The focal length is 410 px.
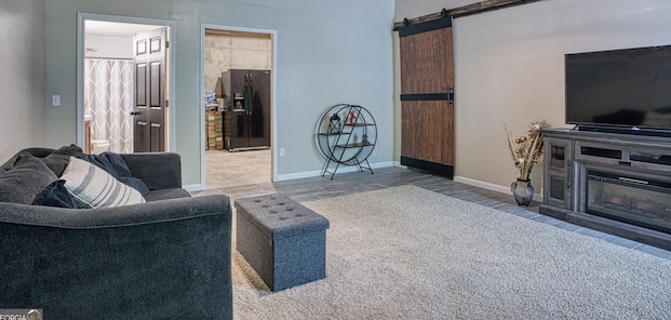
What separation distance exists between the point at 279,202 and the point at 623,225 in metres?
2.84

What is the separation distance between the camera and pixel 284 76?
5.76 metres

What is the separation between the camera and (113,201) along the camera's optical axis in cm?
202

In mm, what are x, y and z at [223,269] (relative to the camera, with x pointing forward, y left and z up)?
(1708, 466, -455)

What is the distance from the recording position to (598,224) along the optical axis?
353 cm

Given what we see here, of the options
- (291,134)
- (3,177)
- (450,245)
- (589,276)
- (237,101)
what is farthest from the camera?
(237,101)

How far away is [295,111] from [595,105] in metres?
3.69

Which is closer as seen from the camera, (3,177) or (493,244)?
(3,177)

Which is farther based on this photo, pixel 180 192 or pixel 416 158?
pixel 416 158

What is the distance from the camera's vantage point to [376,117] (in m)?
6.74

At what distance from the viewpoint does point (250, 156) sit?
849 centimetres

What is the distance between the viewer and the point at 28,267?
4.46 feet

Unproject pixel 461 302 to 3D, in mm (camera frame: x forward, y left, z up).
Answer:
(2252, -696, -782)

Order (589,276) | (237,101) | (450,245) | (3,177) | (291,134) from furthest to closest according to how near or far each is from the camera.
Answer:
(237,101) → (291,134) → (450,245) → (589,276) → (3,177)

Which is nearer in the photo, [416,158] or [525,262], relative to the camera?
[525,262]

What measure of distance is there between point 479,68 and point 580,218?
2374 millimetres

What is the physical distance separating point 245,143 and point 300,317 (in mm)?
7608

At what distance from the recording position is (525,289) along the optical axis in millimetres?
2407

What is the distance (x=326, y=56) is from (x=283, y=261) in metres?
4.30

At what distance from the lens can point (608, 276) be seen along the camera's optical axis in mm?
2581

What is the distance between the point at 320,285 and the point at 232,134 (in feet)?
23.7

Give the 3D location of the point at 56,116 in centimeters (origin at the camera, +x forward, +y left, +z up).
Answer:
(446, 301, 47)

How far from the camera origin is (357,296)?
2.32 meters
